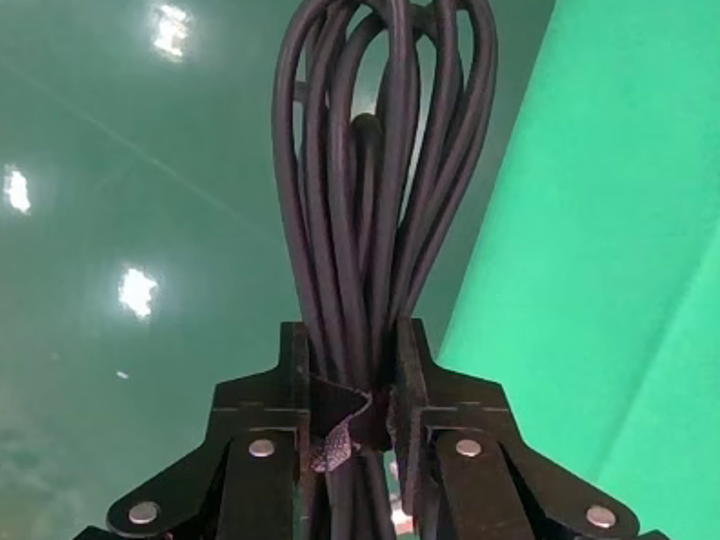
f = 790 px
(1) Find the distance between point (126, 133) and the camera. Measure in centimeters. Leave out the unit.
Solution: 67.8
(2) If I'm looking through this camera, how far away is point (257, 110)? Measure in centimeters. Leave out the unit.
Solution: 56.3
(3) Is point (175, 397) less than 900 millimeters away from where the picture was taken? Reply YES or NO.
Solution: YES.
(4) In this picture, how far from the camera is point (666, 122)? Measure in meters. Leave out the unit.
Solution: 0.383
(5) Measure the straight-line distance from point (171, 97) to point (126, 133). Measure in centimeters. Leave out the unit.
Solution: 7.6
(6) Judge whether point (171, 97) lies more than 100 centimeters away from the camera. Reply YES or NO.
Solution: NO.
